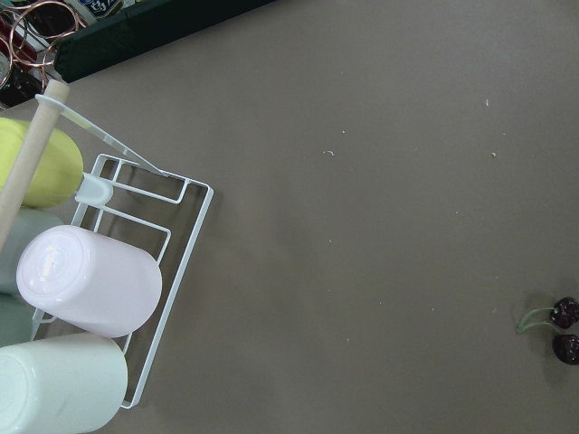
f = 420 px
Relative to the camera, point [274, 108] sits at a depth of 17.8 in.
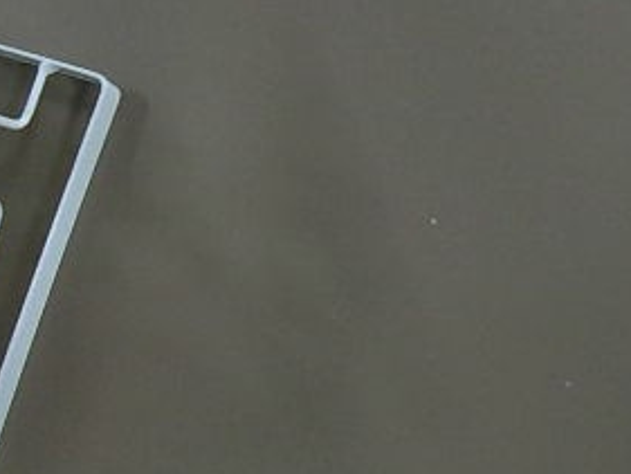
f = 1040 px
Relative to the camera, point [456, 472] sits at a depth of 14.4 in.
